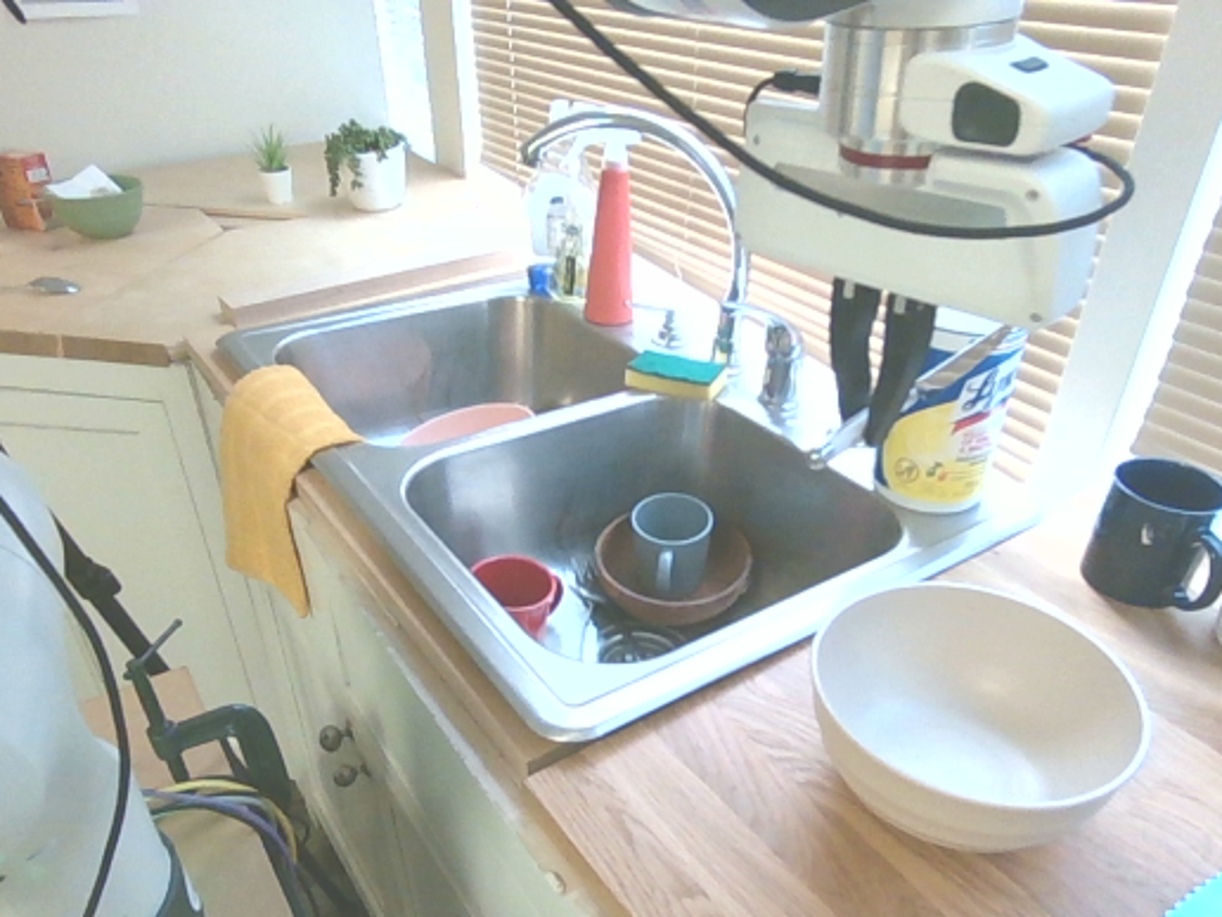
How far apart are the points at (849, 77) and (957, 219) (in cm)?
8.2
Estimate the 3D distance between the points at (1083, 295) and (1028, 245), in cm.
3.2
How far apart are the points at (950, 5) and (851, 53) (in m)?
0.045
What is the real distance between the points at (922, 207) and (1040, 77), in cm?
7.7
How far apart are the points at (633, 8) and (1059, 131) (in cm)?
21.2
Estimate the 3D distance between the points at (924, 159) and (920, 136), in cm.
1.9
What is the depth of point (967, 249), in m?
0.438
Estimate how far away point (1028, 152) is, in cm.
39.2
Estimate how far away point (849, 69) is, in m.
0.419
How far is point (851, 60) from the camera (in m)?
0.416
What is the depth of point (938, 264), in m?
0.452
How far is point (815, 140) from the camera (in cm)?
47.5
